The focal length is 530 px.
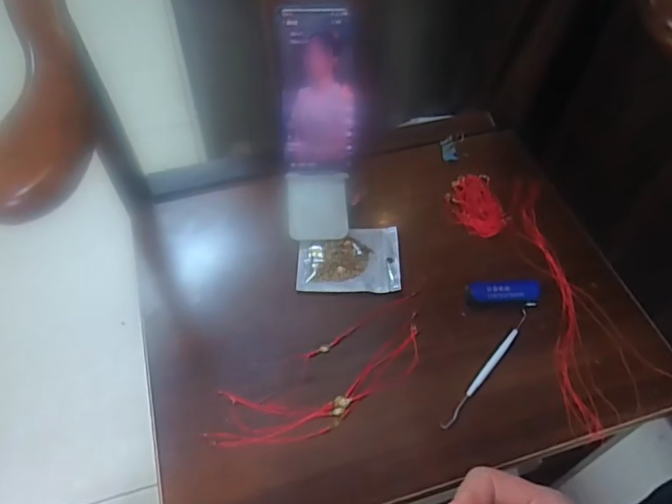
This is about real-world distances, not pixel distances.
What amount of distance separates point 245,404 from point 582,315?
0.338m

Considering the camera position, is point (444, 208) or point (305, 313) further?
point (444, 208)

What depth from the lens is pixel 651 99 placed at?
0.730 meters

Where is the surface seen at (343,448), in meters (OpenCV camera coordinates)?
(0.006, 0.167, 0.448)

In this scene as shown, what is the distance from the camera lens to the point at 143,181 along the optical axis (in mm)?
587

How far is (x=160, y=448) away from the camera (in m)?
0.442

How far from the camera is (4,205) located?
0.321 m

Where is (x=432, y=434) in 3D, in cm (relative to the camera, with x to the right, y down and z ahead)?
(8.3, 15.7, 45.5)

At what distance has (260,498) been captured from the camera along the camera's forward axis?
42.3 cm

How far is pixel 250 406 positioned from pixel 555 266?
13.48 inches

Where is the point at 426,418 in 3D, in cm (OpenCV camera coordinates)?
(8.0, 14.6, 46.3)

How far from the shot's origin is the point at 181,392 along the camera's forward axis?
1.544 ft

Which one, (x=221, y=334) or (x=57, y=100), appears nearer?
(x=57, y=100)

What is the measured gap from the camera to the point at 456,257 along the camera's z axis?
1.864 feet

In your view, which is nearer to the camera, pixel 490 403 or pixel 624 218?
pixel 490 403

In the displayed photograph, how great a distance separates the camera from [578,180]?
873mm

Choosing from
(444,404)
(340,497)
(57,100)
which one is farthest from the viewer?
(444,404)

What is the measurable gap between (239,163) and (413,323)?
296 mm

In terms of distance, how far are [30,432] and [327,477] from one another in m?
0.616

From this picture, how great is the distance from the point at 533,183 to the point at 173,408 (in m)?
0.463

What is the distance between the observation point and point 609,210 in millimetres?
830

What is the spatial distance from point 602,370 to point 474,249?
172mm

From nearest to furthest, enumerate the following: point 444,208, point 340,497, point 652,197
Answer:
point 340,497
point 444,208
point 652,197
